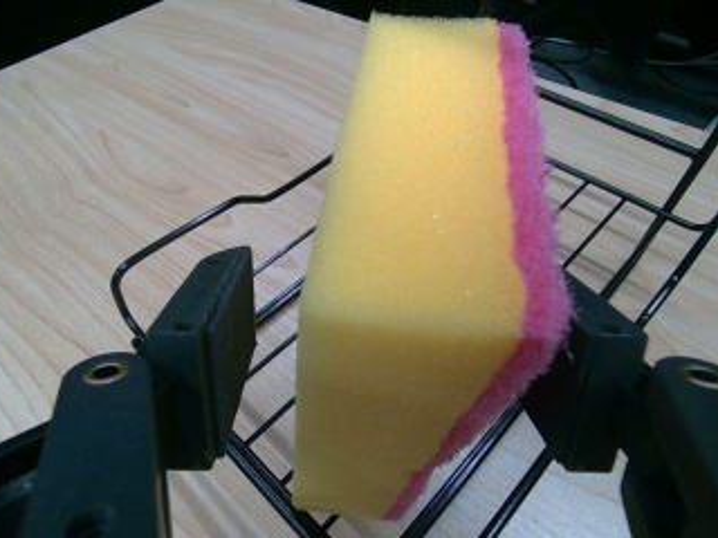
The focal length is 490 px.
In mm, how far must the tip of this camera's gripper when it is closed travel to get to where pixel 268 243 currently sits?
153

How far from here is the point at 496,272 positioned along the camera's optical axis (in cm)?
5.5

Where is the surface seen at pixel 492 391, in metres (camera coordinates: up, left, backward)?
(-0.015, -0.016, -0.061)

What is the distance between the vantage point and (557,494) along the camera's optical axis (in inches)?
6.85

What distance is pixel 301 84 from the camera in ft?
1.18

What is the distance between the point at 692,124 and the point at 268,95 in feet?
4.88

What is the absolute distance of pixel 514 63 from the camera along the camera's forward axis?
0.270 ft

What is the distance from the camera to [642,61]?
132.7 centimetres

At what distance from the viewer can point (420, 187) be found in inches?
2.49

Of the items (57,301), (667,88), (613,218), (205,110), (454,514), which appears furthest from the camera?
(667,88)

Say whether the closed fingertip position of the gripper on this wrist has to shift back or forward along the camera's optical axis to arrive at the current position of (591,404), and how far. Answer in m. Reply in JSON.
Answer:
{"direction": "back", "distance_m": 0.035}

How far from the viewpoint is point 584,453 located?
80 millimetres

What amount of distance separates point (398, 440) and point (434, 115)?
0.05 metres

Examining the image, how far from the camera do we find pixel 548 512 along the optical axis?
17.0 centimetres

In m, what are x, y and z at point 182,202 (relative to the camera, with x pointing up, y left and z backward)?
(0.038, 0.102, -0.278)

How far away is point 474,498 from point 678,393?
12.5 centimetres

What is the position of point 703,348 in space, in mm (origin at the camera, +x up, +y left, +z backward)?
(-33, -144, -211)

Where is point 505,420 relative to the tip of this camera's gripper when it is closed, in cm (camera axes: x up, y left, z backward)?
(-5.2, -5.3, -7.7)

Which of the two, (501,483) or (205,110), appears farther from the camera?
(205,110)

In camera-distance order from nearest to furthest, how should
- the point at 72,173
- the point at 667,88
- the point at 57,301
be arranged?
the point at 57,301, the point at 72,173, the point at 667,88

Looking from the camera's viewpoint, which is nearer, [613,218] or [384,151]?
[384,151]

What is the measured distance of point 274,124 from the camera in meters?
0.33

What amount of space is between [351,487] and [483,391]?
0.172ft

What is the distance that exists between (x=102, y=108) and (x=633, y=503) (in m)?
0.39

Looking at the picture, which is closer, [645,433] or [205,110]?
[645,433]

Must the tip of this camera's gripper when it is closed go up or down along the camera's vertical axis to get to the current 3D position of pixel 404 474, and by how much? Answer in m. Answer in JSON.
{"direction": "down", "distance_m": 0.030}
